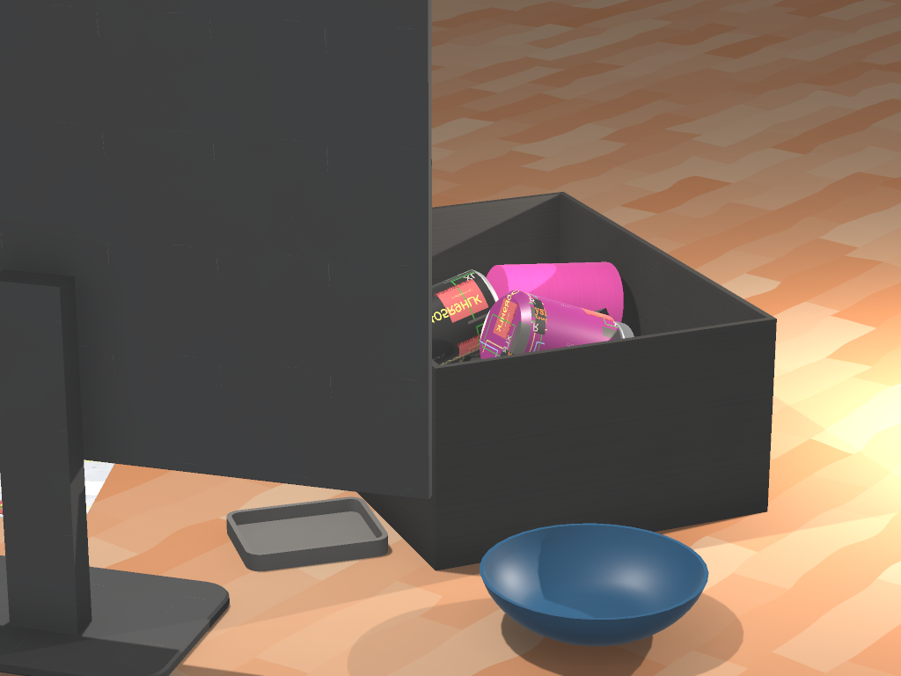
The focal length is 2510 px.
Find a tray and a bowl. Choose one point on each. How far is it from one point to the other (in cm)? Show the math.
Tray: at (306, 533), depth ≈ 203.9 cm
Bowl: at (593, 582), depth ≈ 194.0 cm
Difference across the image ≈ 22.9 cm
Depth difference = 203.9 − 194.0 = 9.9 cm
Total distance = √(difference across the image² + depth difference²) = √(22.9² + 9.9²) = 24.9 cm
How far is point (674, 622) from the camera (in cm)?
184.8
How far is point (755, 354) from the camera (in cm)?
203.6
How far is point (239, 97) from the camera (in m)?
1.702
